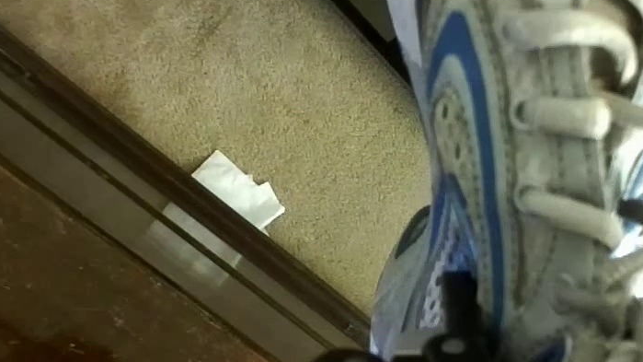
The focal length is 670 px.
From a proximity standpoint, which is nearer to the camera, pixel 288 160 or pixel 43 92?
pixel 43 92

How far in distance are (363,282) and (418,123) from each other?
277 mm

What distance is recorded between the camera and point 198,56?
107.3 centimetres

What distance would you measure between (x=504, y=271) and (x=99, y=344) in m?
0.244

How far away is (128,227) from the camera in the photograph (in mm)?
399

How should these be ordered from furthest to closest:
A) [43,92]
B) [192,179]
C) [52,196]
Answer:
[192,179] → [43,92] → [52,196]

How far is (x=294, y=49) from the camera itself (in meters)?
1.087

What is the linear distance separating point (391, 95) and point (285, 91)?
169mm

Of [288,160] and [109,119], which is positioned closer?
[109,119]

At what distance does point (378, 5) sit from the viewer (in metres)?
0.949

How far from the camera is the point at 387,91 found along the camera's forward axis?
110.5cm

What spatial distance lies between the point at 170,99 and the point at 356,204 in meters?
0.325

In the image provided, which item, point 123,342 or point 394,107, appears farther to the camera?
point 394,107

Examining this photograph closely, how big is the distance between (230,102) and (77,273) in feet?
2.543

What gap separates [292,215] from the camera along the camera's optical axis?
1098 mm

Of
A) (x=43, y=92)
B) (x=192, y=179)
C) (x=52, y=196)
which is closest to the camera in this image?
(x=52, y=196)

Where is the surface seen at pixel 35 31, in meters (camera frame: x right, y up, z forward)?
(-0.401, 0.209, 1.044)

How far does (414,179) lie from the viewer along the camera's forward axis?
111.5cm

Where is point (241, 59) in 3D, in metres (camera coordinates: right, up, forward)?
(-0.119, 0.185, 1.080)

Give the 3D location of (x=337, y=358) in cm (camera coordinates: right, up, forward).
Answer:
(0.3, -3.1, 11.8)

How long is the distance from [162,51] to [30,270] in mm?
786

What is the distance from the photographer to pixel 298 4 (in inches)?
42.66

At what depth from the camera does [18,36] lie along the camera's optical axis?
3.419 feet
